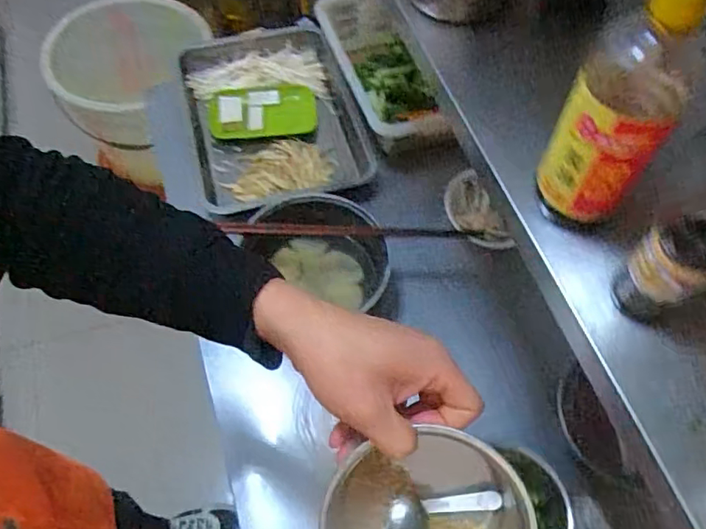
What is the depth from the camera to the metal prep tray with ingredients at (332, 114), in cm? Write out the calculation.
Edges: (197, 162), (366, 125)
True size across the view: about 30.4 cm
Size in the image = sqrt((366 - 197)^2 + (162 - 125)^2) = 173 px
Focal length: about 570 px
Distance = focal length * true size / size in the image = 570 * 30.4 / 173 = 100.2 cm
